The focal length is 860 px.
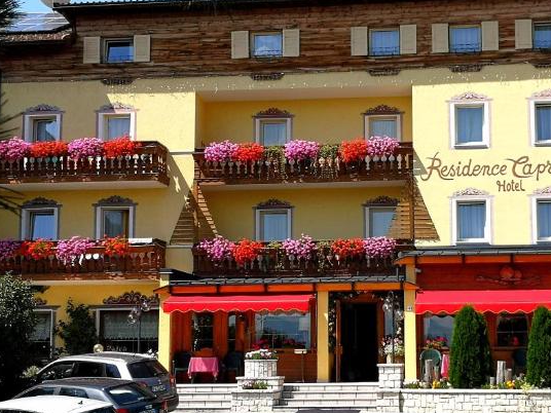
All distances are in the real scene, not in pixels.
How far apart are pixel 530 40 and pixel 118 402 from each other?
2169 centimetres

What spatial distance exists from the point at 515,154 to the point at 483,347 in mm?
9866

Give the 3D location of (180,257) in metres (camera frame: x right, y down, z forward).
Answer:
(-3.64, 1.97, 33.69)

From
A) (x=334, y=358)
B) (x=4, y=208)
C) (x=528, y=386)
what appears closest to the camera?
(x=4, y=208)

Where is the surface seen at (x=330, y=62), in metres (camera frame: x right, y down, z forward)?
(2.15, -5.63, 33.43)

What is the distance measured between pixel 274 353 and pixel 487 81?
13.0 meters

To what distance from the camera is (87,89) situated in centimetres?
3524

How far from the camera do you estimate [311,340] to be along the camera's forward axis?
31.3 metres

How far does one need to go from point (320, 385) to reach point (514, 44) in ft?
48.5

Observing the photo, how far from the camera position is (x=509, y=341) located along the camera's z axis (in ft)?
97.2

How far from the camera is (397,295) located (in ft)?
101

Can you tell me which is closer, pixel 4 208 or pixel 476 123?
pixel 4 208

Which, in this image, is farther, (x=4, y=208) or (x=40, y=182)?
(x=40, y=182)

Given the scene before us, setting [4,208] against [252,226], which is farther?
[252,226]

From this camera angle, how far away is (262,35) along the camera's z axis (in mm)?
34257

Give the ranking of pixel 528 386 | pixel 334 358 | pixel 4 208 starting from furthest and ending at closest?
pixel 334 358 > pixel 528 386 > pixel 4 208

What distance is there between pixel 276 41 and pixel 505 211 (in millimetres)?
11181

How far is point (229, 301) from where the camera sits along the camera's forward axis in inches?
1166

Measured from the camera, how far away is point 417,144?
1274 inches

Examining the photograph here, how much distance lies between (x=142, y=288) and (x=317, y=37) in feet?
38.7

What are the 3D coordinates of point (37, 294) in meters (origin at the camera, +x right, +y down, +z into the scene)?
(-8.89, 3.31, 33.37)

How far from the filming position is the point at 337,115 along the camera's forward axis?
3445 centimetres

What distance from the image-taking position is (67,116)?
35288mm
